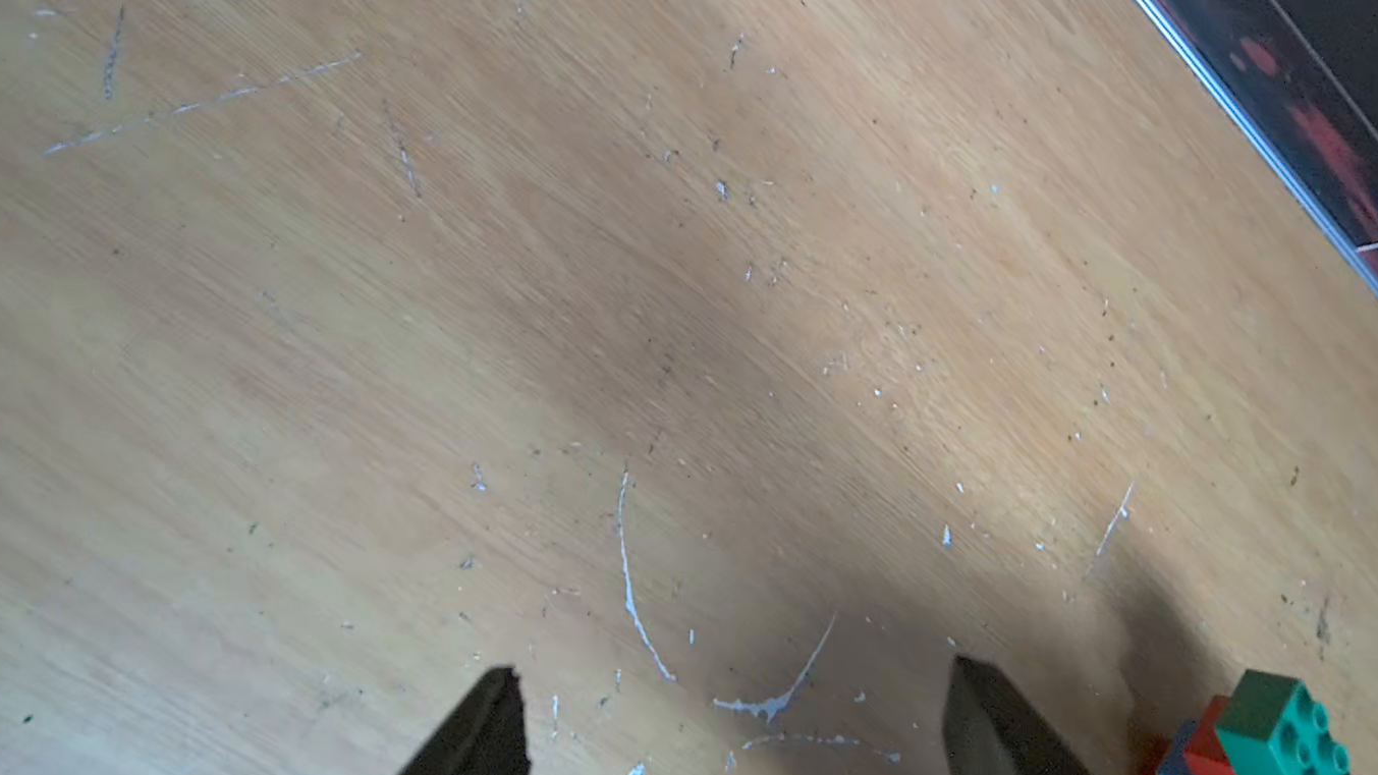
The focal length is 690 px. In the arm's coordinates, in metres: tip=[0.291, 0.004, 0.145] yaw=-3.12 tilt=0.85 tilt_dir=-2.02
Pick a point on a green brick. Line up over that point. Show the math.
Green brick: pixel (1289, 762)
Spot straight below the gripper: (516, 590)
Error right in the image ≈ 0.257 m
Error up in the image ≈ -0.060 m
Image right, in the arm's axes = (cos(yaw), sin(yaw)) = (cos(-3.12), sin(-3.12)) = (-1.000, -0.022)
Image up, in the arm's axes = (-sin(yaw), cos(yaw)) = (0.022, -1.000)
Move = error right × image right + error up × image up = 0.257 × (-1.000, -0.022) + (-0.060) × (0.022, -1.000) = (-0.258, 0.054) m
Target = tip + move = (0.291, 0.004) + (-0.258, 0.054) = (0.033, 0.058) m
Length of the move = √((-0.258)² + 0.054²) = 0.264 m
Already lined up (within 0.02 m)? 0.264 ≥ 0.02, so no
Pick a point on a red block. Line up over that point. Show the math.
Red block: pixel (1208, 762)
Spot straight below the gripper: (516, 590)
Error right in the image ≈ 0.253 m
Error up in the image ≈ -0.065 m
Image right, in the arm's axes = (cos(yaw), sin(yaw)) = (cos(-3.12), sin(-3.12)) = (-1.000, -0.022)
Image up, in the arm's axes = (-sin(yaw), cos(yaw)) = (0.022, -1.000)
Move = error right × image right + error up × image up = 0.253 × (-1.000, -0.022) + (-0.065) × (0.022, -1.000) = (-0.254, 0.059) m
Target = tip + move = (0.291, 0.004) + (-0.254, 0.059) = (0.037, 0.063) m
Length of the move = √((-0.254)² + 0.059²) = 0.261 m
Already lined up (within 0.02 m)? 0.261 ≥ 0.02, so no
